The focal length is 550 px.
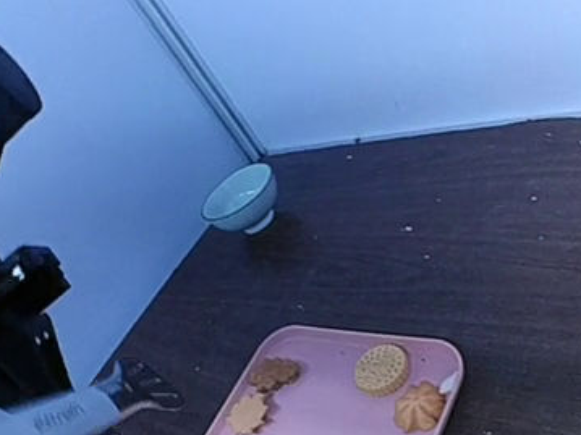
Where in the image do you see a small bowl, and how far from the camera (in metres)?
(238,194), 0.765 metres

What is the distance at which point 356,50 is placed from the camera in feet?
2.302

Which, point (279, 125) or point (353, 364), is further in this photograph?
point (279, 125)

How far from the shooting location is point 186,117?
88.5 centimetres

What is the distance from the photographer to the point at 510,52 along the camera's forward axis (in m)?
0.579

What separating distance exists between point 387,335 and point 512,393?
0.139 metres

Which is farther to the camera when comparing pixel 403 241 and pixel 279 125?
pixel 279 125

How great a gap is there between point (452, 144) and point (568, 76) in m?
0.168

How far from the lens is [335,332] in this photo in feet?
1.642

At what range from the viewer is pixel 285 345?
0.539m

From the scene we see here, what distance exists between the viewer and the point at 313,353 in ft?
1.669

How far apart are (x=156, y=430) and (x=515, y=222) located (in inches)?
16.77

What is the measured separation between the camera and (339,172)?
2.454ft

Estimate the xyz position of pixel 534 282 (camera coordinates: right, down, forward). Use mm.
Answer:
(207, 55, 433)

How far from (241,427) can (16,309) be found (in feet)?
0.889

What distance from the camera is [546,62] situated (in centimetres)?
56.1

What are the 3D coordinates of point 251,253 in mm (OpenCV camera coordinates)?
(-50, 46, 712)

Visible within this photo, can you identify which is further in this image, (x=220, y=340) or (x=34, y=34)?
(x=34, y=34)
